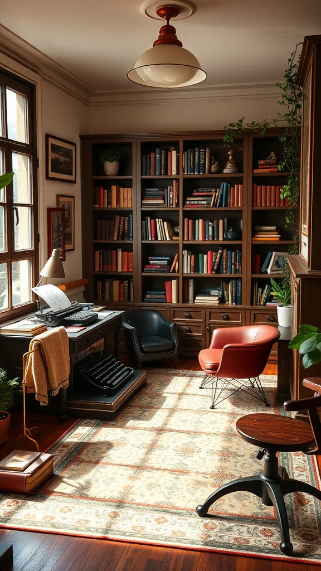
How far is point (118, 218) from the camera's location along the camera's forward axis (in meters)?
6.31

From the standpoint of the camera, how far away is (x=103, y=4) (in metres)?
3.69

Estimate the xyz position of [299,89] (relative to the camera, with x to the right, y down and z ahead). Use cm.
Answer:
(131, -184, 491)

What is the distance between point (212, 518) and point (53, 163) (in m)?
3.83

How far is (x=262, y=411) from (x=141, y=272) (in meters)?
2.48

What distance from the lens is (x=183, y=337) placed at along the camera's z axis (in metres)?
6.12

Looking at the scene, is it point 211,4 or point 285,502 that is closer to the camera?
point 285,502

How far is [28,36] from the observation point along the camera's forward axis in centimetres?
437

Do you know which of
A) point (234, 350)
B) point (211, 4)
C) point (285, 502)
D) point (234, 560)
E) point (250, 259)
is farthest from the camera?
point (250, 259)

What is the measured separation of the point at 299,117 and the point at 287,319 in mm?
2161

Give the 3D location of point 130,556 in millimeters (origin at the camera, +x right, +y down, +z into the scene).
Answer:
(-147, 1312, 2525)

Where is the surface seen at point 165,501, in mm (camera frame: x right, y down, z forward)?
(31, 1245, 3018)

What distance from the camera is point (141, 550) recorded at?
2.58 meters

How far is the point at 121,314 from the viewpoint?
5.23 meters

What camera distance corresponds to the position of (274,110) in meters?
5.90

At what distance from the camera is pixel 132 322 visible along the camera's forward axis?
19.2 feet

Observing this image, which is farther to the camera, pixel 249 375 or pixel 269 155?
pixel 269 155

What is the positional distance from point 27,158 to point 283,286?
114 inches

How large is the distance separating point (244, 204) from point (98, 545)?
412 cm

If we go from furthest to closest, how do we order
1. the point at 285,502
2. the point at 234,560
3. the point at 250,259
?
the point at 250,259 → the point at 285,502 → the point at 234,560

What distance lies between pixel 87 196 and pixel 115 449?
3438mm

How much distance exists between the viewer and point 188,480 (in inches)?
128

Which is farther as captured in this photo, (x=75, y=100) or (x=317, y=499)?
(x=75, y=100)
